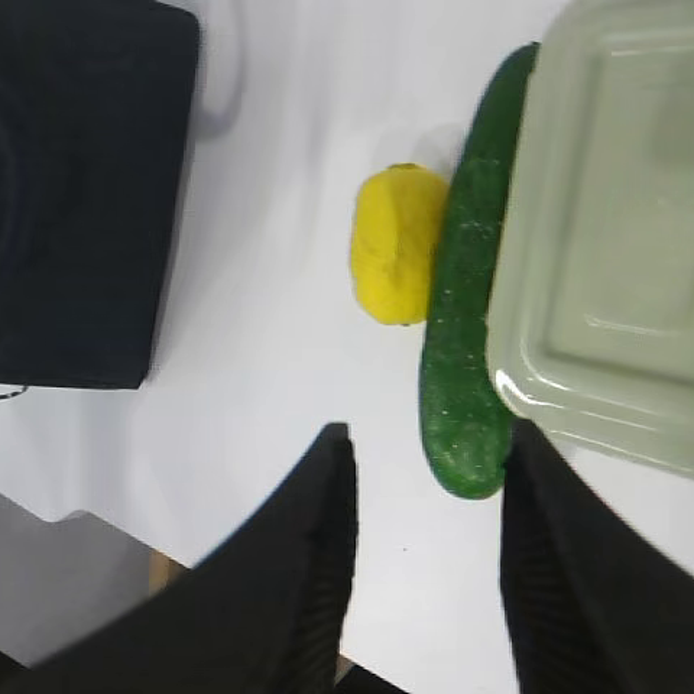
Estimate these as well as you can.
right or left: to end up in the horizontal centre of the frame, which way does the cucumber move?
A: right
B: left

B: left

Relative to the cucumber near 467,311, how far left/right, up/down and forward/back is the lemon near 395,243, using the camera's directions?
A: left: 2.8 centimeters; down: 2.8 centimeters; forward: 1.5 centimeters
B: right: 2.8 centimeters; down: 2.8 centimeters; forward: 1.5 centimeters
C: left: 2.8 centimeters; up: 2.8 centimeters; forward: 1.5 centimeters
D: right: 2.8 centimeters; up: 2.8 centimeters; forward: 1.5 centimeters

C: left: 2.8 centimeters; up: 2.8 centimeters; forward: 1.5 centimeters

